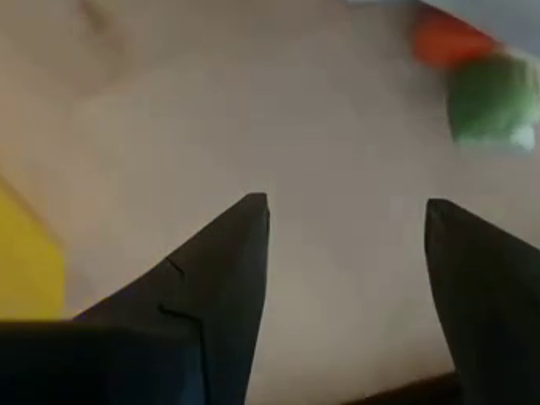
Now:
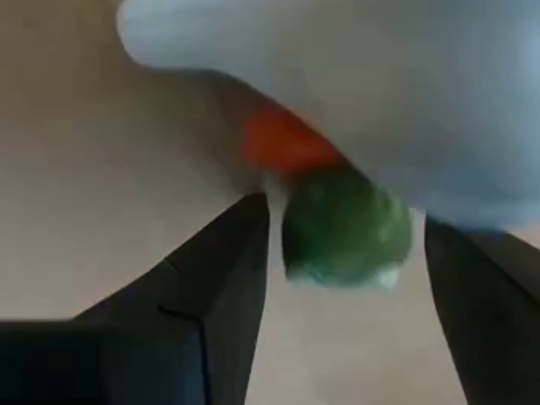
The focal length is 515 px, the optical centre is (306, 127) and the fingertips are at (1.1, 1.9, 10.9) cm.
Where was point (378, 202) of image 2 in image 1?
[517, 78]
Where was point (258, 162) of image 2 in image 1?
[427, 59]
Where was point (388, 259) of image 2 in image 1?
[525, 122]
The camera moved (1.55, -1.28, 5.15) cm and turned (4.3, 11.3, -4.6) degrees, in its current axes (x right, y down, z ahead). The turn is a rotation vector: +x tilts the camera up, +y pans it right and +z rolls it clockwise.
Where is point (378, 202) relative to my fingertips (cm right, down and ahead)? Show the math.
In image 1: (517, 78)
Lens distortion: small
With the camera's turn undone = (517, 78) rotated by (-4.3, -11.3, 4.6) degrees = (407, 131)
Parallax in y = 131 - 202 = -71 px
Pixels from centre = 131 - 127 = 4 px
Depth = (focal length * move down - pixels from centre * move ahead) / parallax = (515 * (-1.28) - 4 * 5.15) / (-71) = (-659.2 - 20.6) / (-71) = -679.8 / (-71) = 9.6 cm
Right of the camera = (x - centre x) * depth / focal length = (378 - 306) * 9.6 / 515 = 1.3 cm
Down from the camera = (y - centre y) * depth / focal length = (202 - 127) * 9.6 / 515 = 1.4 cm
Offset = (right, down, depth) - fingertips = (1.3, 1.4, 9.6) - (1.1, 1.9, 10.9) = (0.2, -0.5, -1.3) cm
Is that point where the fingertips would close? yes
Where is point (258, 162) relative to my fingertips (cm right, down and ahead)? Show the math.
In image 1: (427, 59)
Lens distortion: small
With the camera's turn undone = (427, 59) rotated by (-4.3, -11.3, 4.6) degrees = (326, 105)
Parallax in x = 326 - 258 = 68 px
Pixels from centre = 326 - 306 = 20 px
Depth = (focal length * move right - pixels from centre * move ahead) / parallax = (515 * 1.55 - 20 * 5.15) / 68 = (798.25 - 103) / 68 = 695.25 / 68 = 10.2 cm
Right of the camera = (x - centre x) * depth / focal length = (258 - 306) * 10.2 / 515 = -1.0 cm
Down from the camera = (y - centre y) * depth / focal length = (162 - 127) * 10.2 / 515 = 0.7 cm
Offset = (right, down, depth) - fingertips = (-1.0, 0.7, 10.2) - (1.1, 1.9, 10.9) = (-2.1, -1.2, -0.7) cm
Is that point where the fingertips would close? maybe
